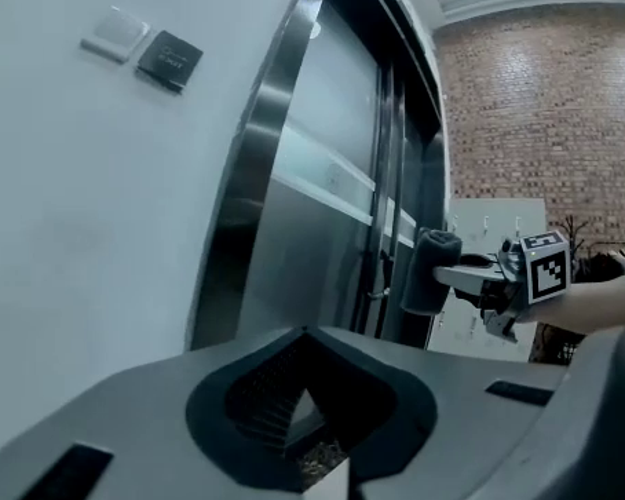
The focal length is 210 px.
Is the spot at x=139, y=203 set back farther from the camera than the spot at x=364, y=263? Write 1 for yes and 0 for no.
0
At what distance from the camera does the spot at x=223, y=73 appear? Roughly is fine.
Maybe 10 inches.
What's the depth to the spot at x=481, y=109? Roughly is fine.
I'd estimate 75 inches.
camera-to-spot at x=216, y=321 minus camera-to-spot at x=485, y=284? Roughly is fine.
3 inches, approximately.
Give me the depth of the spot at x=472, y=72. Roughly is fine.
Roughly 75 inches.
